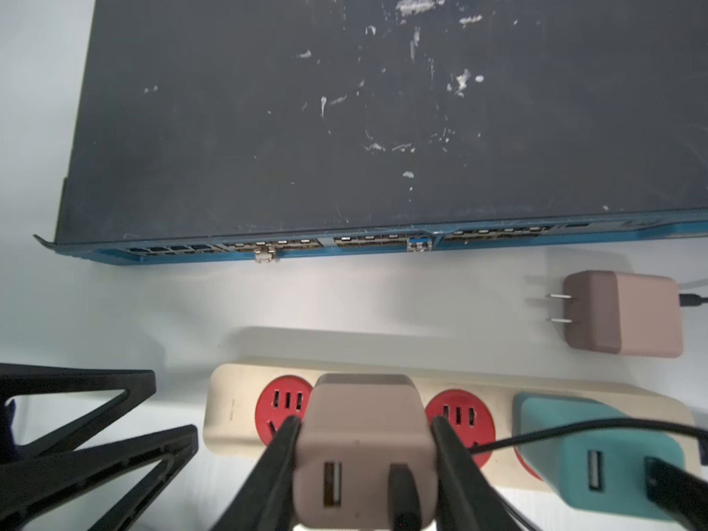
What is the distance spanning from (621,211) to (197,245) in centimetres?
24.0

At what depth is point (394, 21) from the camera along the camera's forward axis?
18.1 centimetres

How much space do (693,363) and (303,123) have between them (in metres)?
0.263

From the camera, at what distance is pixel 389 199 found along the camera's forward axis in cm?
16.3

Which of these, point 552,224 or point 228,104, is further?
point 228,104

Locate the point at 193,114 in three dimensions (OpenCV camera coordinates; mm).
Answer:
(-100, -88, 188)

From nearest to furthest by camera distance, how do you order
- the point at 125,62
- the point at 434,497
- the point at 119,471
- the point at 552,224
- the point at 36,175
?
the point at 434,497 → the point at 119,471 → the point at 552,224 → the point at 125,62 → the point at 36,175

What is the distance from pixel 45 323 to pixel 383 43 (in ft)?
0.982

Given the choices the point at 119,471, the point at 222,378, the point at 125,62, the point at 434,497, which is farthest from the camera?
the point at 125,62

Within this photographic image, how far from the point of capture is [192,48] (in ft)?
0.647

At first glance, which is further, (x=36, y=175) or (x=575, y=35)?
(x=36, y=175)

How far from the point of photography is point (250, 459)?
0.191 meters

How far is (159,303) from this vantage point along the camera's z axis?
218 mm

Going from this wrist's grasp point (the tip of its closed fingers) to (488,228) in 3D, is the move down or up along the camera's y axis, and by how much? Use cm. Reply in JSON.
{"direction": "up", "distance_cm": 6.8}

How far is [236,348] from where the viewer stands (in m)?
0.205

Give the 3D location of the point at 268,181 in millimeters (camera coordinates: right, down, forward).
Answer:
(-49, -46, 174)

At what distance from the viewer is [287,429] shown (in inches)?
3.41

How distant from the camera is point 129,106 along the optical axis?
0.642 feet

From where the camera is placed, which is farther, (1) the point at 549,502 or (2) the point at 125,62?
(2) the point at 125,62

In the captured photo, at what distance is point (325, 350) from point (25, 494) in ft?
0.429

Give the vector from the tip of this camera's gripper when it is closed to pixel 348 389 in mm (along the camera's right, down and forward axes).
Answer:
(-6, -8, 11)

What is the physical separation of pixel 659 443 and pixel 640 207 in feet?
0.338

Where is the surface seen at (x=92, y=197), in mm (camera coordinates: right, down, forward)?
(-160, -39, 188)

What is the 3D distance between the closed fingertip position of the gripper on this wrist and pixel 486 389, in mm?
88

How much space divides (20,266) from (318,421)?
0.290 m

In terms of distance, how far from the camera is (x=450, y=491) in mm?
73

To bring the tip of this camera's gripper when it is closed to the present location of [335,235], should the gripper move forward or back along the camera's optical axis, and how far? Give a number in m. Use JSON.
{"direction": "forward", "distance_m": 0.069}
